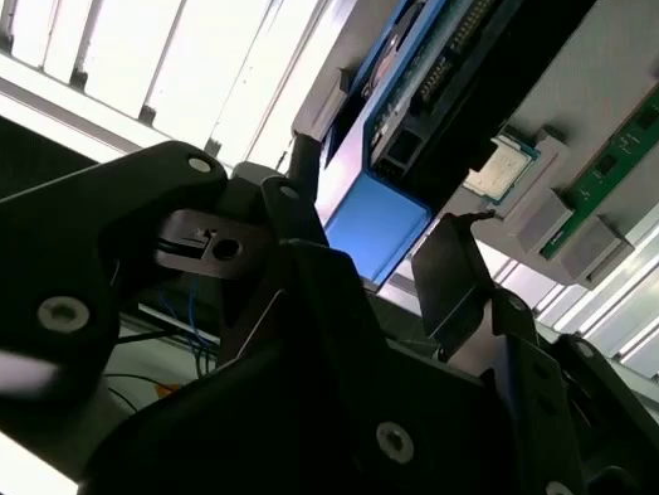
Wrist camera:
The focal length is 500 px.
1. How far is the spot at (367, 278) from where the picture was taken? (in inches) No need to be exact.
Close to 5 inches.
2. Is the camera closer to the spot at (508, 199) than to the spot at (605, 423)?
No
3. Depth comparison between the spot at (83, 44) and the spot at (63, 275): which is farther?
It's the spot at (83, 44).
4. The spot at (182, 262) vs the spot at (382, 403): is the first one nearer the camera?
No
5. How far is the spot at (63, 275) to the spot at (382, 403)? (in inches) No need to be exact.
The distance is about 2 inches.
